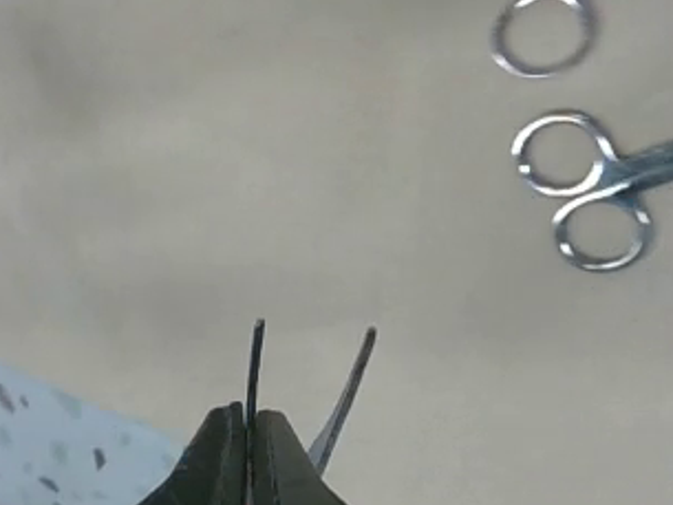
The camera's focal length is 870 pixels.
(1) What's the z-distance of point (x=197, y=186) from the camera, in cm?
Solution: 34.0 cm
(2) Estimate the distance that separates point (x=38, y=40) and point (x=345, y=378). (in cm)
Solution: 18.3 cm
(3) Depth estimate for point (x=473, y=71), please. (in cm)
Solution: 26.7 cm
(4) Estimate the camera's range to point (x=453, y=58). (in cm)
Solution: 26.9 cm
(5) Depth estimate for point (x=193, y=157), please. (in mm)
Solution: 334 mm
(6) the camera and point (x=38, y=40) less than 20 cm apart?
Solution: no
